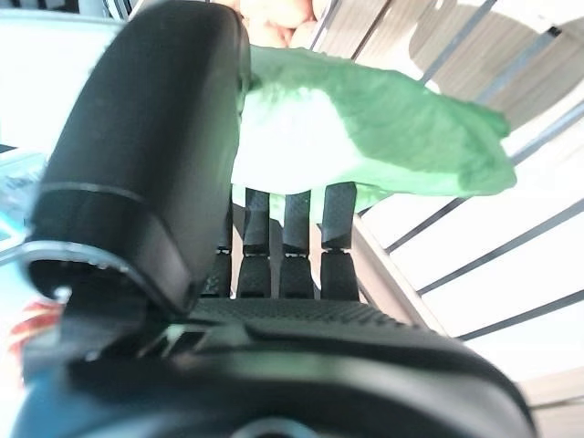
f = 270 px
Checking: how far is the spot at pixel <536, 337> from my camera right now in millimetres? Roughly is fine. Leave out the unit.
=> 248
